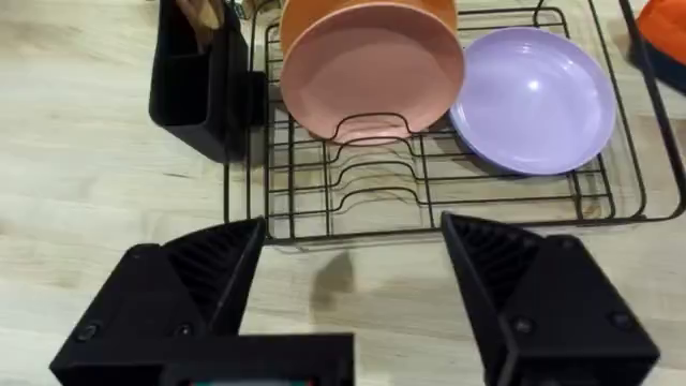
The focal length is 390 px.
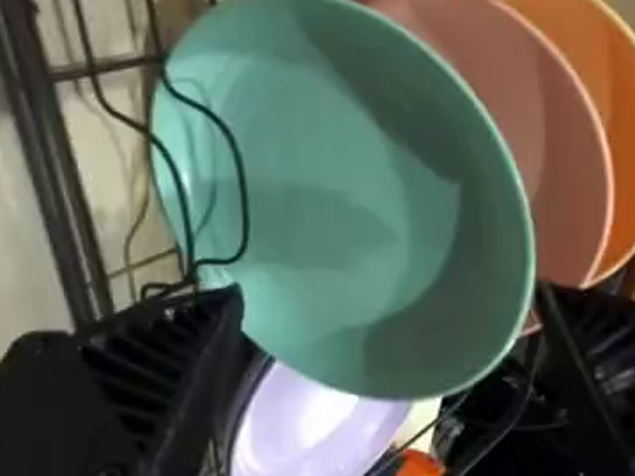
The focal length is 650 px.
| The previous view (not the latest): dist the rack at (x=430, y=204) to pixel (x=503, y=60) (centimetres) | 19 |
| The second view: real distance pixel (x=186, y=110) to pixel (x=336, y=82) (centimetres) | 7 |
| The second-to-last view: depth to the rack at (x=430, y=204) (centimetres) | 43 |
